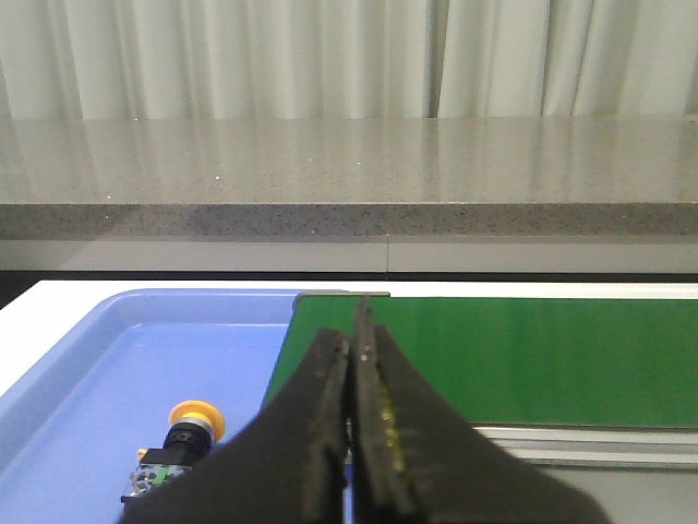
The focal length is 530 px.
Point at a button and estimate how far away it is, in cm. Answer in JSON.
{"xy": [180, 437], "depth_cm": 34.6}
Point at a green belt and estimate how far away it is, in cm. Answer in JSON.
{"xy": [524, 349], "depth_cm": 36.2}
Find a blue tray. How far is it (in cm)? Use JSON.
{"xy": [98, 360], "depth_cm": 48.0}
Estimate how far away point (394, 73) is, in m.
1.088
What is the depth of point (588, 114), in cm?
109.4
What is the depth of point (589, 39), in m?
1.042
